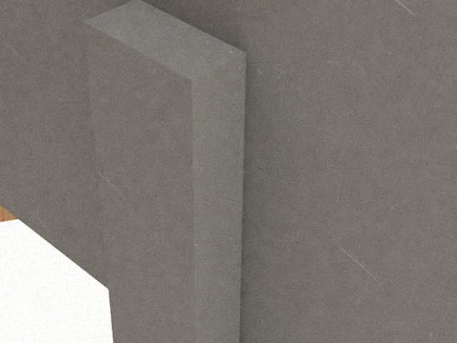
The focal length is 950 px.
**Question:** Compare the surface at (224, 166) with the surface at (118, 324): which one is closer to the camera?
**Answer:** It looks like the surface at (224, 166) is nearer.

**Question:** Tell me the distance from the camera to the surface at (284, 249).
**Answer:** The depth is 35.2 centimetres.

**Question:** In this picture, how far from the camera is the surface at (191, 156)?
**Answer:** It's about 32.2 centimetres away.

**Question:** So how far away from us is the surface at (56, 200) in this picture?
**Answer:** 47.2 centimetres, roughly.

**Question:** Which is nearest the camera out of the surface at (293, 230) and the surface at (39, 69)?
**Answer:** the surface at (293, 230)

**Question:** Tell me how far it is between the surface at (224, 166) and the surface at (191, 156).
**Answer:** About 1.9 centimetres apart.

